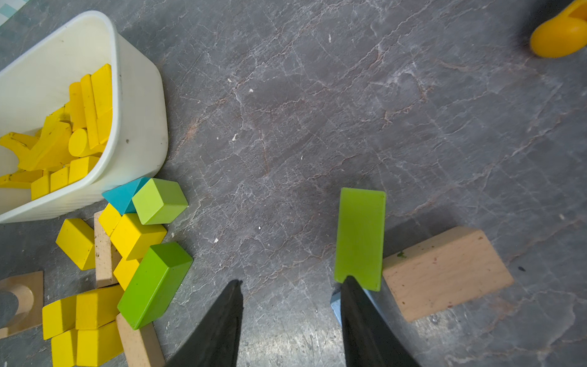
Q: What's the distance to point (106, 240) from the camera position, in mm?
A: roughly 225 millimeters
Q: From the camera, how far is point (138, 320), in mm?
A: roughly 182 millimeters
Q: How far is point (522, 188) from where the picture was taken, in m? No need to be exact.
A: roughly 0.14 meters
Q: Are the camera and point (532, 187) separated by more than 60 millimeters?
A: yep
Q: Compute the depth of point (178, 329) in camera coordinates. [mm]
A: roughly 202 millimeters
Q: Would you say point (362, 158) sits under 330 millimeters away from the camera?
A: yep
